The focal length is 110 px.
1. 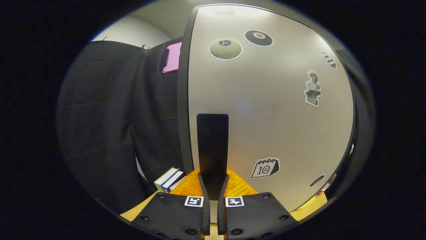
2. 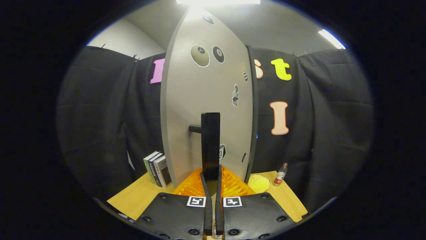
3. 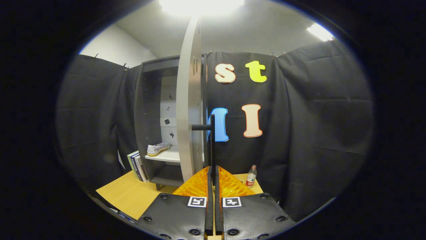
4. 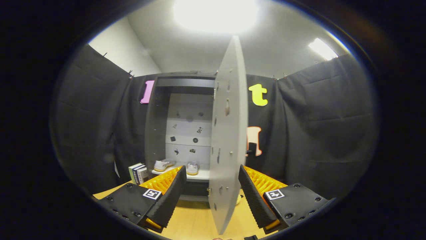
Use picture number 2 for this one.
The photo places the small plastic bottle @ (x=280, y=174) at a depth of 55 cm.
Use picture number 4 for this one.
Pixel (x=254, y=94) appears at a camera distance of 101 cm.
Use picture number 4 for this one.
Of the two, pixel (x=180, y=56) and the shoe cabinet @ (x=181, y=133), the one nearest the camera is the shoe cabinet @ (x=181, y=133).
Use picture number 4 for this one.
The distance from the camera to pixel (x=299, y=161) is 68 cm.
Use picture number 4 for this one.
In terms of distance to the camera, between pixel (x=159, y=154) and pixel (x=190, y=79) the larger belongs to pixel (x=159, y=154).
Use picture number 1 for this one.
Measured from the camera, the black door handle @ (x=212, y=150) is 11 cm away.
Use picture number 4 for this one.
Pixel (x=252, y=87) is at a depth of 102 cm.
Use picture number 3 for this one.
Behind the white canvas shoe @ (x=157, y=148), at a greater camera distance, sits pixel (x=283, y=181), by 21 cm.
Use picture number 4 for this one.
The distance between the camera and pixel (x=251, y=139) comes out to 93 cm.
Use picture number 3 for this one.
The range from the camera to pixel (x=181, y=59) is 11 cm.
